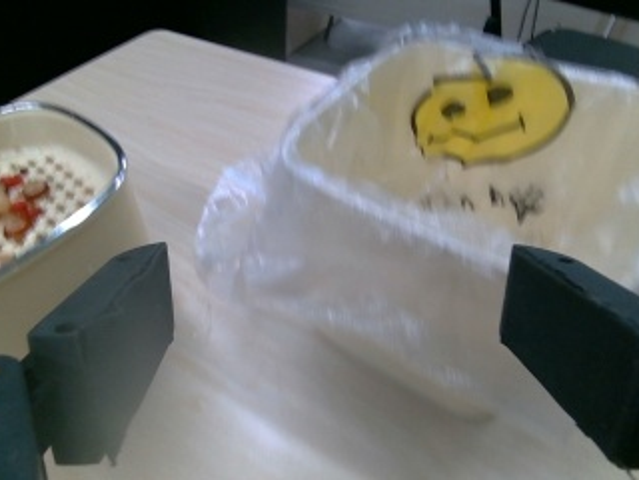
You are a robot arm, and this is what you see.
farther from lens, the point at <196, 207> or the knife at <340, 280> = Not in frame
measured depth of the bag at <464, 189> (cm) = 31.9
